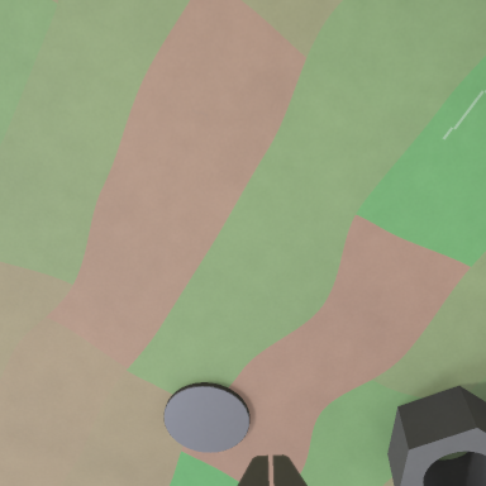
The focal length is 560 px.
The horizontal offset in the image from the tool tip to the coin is 1.7 centimeters to the left.
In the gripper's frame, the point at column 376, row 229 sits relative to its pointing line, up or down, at 2.0 centimeters up.
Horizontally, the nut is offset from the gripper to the right.
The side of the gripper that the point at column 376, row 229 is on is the right.
